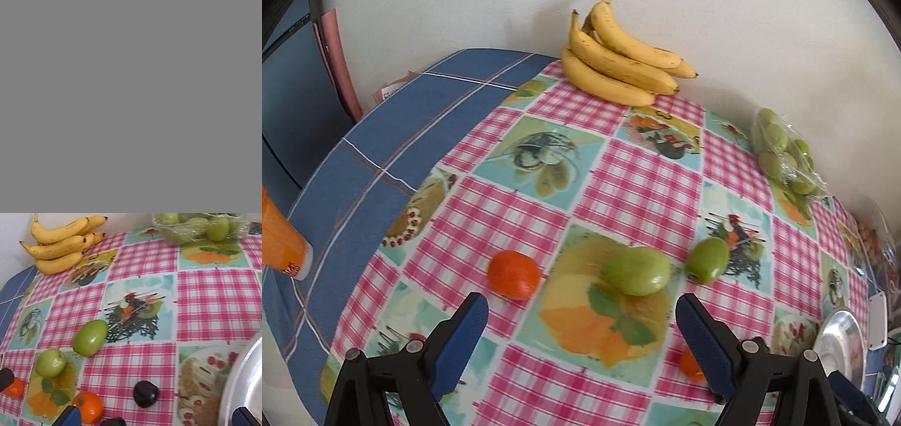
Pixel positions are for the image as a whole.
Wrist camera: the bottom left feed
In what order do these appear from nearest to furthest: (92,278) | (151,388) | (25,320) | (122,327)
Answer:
(151,388)
(122,327)
(92,278)
(25,320)

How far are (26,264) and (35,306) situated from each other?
32.1cm

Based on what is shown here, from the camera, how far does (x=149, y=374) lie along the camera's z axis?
199mm

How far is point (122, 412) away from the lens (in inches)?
7.25

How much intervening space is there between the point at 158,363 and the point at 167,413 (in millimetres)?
59

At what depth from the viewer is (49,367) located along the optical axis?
0.738 ft

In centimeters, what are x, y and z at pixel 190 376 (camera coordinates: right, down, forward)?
(6.4, 6.0, 17.9)

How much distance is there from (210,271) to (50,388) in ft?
0.986

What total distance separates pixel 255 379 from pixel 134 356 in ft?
0.472

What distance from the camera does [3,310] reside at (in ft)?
1.587

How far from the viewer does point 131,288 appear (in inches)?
11.47

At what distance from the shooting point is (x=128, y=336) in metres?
0.240

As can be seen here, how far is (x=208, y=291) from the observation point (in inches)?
9.29

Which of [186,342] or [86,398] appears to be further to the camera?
[186,342]

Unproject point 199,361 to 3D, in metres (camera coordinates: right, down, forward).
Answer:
(0.076, 0.045, 0.186)

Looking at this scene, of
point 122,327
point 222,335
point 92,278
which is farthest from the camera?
point 92,278

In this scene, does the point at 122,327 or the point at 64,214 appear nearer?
the point at 122,327

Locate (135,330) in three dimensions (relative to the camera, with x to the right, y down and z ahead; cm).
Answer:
(0.6, 1.5, 24.2)

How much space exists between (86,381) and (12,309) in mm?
389

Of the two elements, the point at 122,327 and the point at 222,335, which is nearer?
the point at 222,335

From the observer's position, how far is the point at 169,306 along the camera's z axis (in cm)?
24.4

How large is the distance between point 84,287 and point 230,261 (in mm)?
263

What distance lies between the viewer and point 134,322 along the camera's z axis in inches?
9.88
